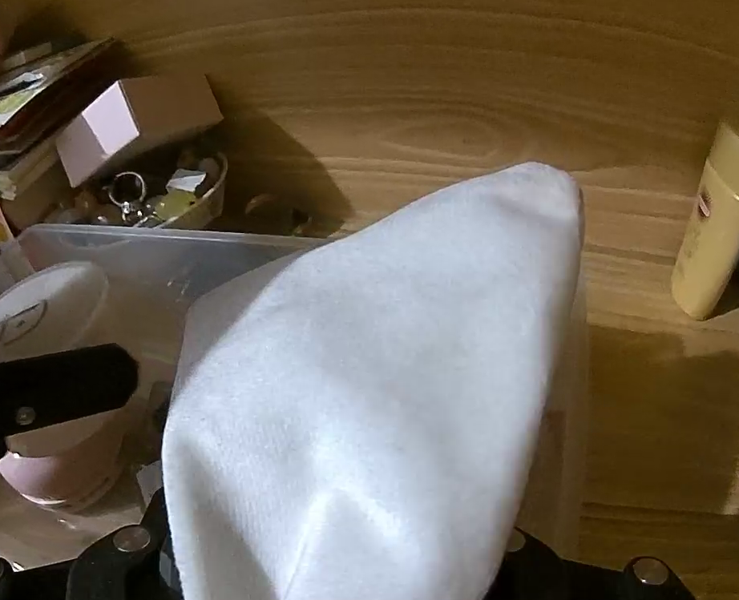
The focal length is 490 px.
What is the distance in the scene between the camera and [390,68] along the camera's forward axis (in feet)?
0.756

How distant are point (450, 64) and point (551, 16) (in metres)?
0.056

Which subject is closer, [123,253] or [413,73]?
[123,253]

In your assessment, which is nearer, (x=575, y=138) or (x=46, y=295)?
(x=46, y=295)

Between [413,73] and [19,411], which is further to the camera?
[413,73]

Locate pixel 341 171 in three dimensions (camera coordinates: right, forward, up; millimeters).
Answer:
(-15, 279, 74)

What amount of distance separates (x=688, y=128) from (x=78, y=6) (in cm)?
35.3

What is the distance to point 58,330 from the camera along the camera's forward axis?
121mm

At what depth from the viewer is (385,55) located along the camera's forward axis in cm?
22.6

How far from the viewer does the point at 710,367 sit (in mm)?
198

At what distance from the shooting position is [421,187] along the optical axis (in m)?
0.272

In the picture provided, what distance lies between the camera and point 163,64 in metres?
0.254

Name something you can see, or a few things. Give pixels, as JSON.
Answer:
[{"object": "white pouch", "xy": [369, 417]}]

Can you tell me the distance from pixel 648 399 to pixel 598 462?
0.139 feet

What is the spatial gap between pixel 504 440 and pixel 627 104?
0.212 m

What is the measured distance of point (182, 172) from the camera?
0.247m

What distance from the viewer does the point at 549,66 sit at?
206 millimetres

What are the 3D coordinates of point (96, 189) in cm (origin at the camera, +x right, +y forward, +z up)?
(-14.9, 24.1, 6.3)
